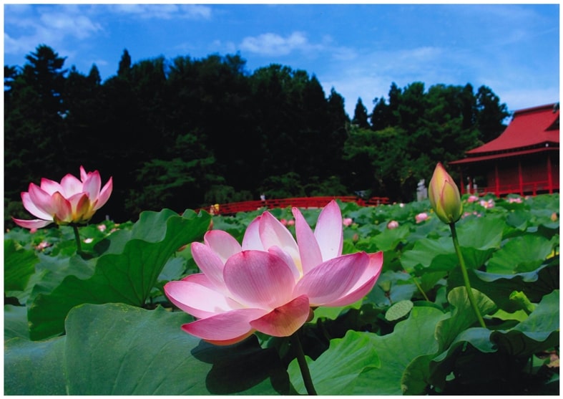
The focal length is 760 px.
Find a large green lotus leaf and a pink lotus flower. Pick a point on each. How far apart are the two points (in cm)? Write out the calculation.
Large green lotus leaf: pixel (138, 357), depth ≈ 91.1 cm
Pink lotus flower: pixel (272, 278), depth ≈ 84.0 cm
Difference in the image plane ≈ 19.2 cm
Depth difference = 91.1 − 84.0 = 7.1 cm
Distance = √(difference in the image plane² + depth difference²) = √(19.2² + 7.1²) = 20.5 cm
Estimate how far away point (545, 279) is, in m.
1.356
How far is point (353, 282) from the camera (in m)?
0.865
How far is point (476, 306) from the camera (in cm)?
108.7
